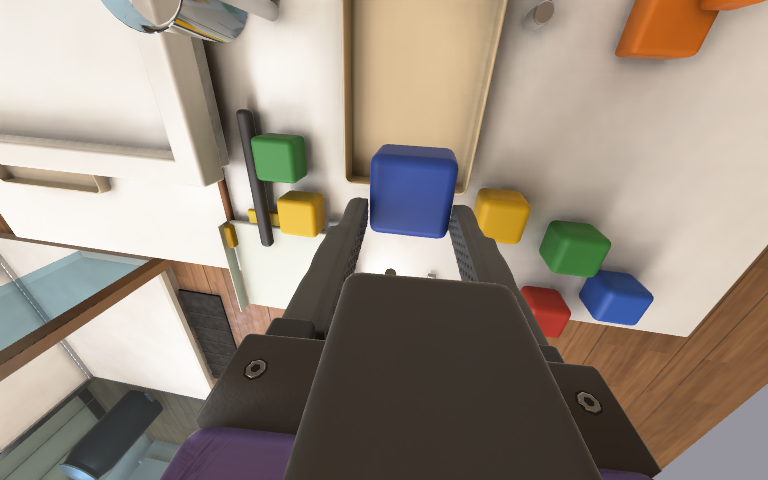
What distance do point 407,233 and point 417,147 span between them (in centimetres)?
5.5

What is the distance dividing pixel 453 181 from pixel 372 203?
49 millimetres

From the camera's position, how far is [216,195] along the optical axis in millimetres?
390

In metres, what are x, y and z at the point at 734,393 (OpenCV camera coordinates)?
(1.940, 0.849, 1.512)

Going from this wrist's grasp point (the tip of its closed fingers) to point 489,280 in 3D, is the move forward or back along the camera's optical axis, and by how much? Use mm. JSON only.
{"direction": "back", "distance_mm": 66}

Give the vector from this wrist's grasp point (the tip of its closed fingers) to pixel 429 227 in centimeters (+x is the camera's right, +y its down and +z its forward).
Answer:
(1.2, 0.8, -0.2)

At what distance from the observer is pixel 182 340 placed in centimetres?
203.0

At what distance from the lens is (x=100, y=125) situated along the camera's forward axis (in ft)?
1.075

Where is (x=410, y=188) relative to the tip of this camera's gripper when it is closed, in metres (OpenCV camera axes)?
(0.000, -0.013, -0.012)

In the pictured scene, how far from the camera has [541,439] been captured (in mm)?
29

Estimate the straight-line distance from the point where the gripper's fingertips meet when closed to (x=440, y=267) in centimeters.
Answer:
23.6

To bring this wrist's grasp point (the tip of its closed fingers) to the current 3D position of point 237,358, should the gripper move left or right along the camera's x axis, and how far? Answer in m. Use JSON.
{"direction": "left", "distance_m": 0.047}

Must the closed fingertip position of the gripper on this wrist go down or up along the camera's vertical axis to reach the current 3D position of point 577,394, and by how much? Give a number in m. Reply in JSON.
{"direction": "down", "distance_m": 0.047}

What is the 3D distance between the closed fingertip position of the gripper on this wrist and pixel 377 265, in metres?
0.244

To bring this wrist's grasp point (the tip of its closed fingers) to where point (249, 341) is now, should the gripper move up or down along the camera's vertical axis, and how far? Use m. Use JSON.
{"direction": "down", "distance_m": 0.039}

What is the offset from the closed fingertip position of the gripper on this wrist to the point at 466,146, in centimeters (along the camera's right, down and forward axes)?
(7.6, -8.8, 13.5)

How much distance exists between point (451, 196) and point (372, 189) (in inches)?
1.80

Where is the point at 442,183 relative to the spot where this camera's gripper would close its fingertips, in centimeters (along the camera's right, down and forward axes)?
(1.7, -1.5, -1.6)

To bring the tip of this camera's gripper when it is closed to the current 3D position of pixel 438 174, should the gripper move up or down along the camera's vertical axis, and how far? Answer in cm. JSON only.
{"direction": "up", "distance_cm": 2.0}

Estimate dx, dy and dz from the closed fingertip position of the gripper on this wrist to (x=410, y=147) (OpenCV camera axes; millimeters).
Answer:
(1, -42, 4)
